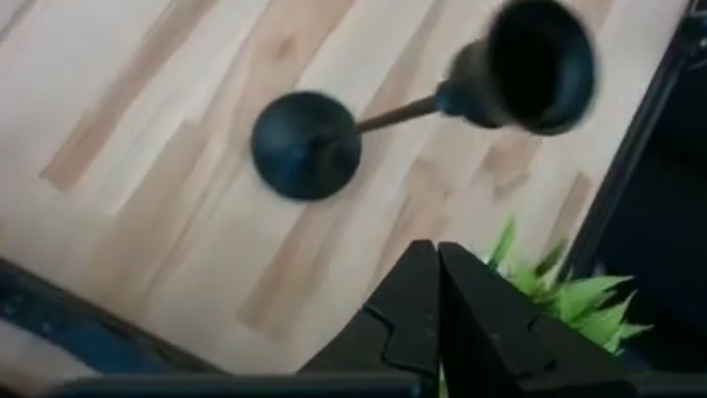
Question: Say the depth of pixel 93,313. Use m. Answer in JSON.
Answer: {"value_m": 0.304}

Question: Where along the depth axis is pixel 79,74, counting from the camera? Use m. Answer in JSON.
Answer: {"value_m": 0.303}

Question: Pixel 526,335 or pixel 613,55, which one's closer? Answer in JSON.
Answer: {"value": "pixel 526,335"}

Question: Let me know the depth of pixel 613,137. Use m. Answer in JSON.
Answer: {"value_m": 0.409}

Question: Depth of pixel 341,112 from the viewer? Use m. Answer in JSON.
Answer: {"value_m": 0.344}

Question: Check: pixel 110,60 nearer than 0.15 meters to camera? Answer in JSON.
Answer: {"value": false}

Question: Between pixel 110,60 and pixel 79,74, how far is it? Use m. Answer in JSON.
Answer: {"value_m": 0.018}

